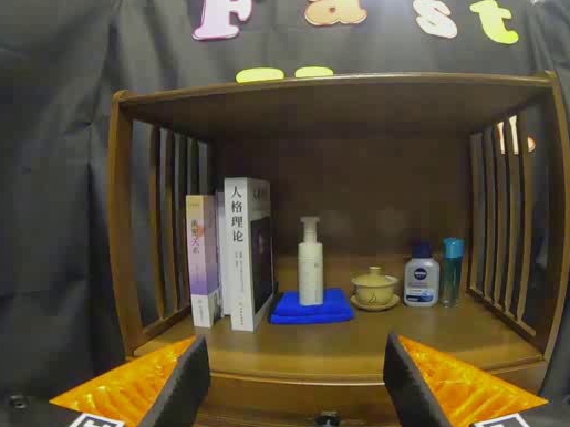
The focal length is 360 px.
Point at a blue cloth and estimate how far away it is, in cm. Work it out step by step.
Position in the image: (333, 312)
Opposite edges: (273, 311), (349, 303)
Span in the image = √((349 − 273)² + (311 − 303)²) = 76 px
Actual span ≈ 12.8 cm
Distance = focal length × actual span ÷ span in the image = 360 × 12.8 ÷ 76 = 60.6 cm
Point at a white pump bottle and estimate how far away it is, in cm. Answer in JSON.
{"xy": [309, 251], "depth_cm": 62.7}
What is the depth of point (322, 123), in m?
0.586
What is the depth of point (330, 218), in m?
0.724
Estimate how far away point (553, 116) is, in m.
0.358
